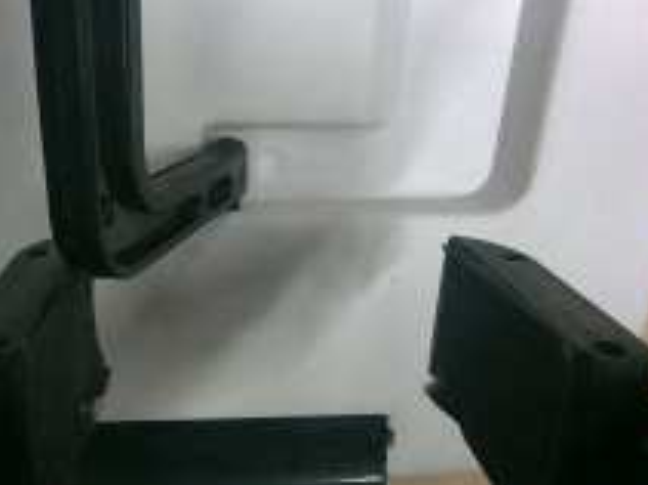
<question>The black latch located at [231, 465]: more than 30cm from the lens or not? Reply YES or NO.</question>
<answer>NO</answer>
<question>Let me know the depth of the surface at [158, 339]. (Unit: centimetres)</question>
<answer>13.1</answer>
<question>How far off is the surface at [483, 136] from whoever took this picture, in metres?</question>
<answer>0.133</answer>
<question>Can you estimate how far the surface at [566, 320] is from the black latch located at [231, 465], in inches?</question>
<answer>3.2</answer>
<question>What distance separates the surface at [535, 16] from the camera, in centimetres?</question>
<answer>12.7</answer>
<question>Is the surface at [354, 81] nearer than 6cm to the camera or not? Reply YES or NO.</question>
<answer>NO</answer>
